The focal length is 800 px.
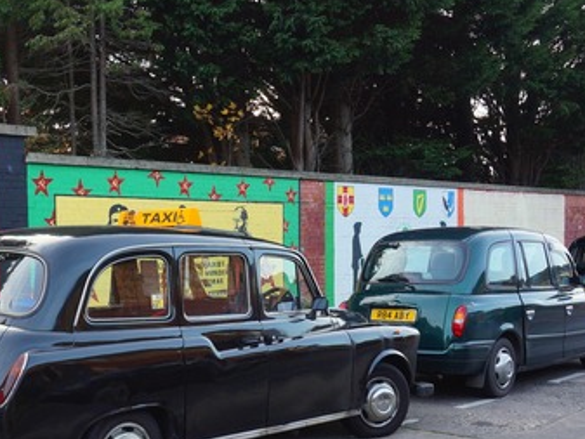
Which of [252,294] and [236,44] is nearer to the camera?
[252,294]

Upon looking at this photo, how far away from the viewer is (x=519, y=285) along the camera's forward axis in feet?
31.8

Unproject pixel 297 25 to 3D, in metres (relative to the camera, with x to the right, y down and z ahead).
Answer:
(0.07, -4.25, 17.85)

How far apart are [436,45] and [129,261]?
60.0 ft

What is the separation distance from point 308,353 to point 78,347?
2.07m

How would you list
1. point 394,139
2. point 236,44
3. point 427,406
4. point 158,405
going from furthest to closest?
point 394,139
point 236,44
point 427,406
point 158,405

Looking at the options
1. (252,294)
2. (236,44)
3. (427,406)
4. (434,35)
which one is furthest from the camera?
(434,35)

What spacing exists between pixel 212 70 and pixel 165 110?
4.13 meters

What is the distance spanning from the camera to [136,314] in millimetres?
5276

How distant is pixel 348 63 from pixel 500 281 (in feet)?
34.9

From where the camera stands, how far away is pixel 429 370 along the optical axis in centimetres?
883

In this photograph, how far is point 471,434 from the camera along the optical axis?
734 cm

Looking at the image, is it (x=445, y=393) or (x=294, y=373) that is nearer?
(x=294, y=373)

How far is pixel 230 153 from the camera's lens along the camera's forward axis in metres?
22.7

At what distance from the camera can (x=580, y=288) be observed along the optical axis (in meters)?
10.9

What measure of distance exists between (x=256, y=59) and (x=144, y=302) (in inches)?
551

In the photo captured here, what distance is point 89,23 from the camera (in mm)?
17584

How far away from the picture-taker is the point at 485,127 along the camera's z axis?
97.4 ft

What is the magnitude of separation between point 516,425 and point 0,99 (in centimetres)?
1628

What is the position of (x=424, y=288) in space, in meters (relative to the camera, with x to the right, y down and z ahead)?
(1.43, 0.77, 9.09)

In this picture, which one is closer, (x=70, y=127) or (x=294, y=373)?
(x=294, y=373)

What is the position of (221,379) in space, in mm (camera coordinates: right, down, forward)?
(-503, 1123, 5584)

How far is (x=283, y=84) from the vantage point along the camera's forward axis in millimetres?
20649
